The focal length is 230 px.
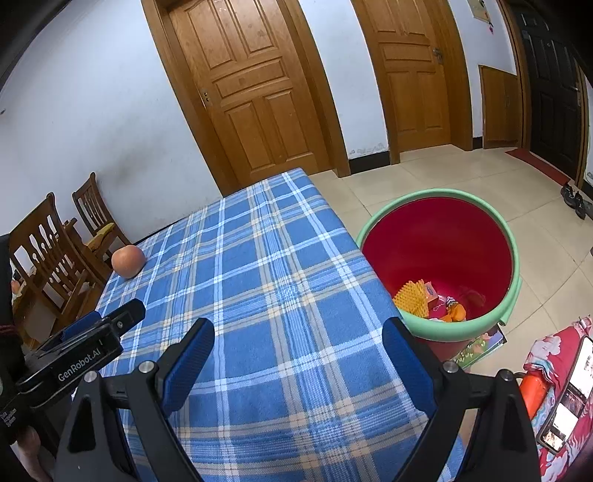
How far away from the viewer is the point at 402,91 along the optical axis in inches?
54.07

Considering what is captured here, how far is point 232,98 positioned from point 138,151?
32.01 inches

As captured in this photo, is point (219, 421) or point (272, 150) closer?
point (219, 421)

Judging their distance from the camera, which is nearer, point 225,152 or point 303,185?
point 303,185

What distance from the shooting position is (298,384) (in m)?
0.170

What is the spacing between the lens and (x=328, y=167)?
1.810 m

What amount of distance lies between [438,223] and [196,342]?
1.318ft

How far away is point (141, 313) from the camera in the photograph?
153mm

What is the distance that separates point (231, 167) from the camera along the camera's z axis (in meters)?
1.704

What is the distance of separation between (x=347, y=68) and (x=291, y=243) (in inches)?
60.10

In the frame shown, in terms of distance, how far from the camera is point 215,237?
1.269 feet

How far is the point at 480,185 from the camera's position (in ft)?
3.727

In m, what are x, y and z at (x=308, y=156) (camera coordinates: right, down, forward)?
(0.090, -0.829, 1.736)

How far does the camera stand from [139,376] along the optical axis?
0.198ft

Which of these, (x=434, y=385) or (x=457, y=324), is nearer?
(x=434, y=385)

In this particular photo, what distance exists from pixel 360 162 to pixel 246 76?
110.2 cm

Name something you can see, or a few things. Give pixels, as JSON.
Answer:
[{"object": "phone", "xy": [572, 393]}]

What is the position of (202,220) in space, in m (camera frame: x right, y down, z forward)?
(-0.203, -0.081, 0.457)
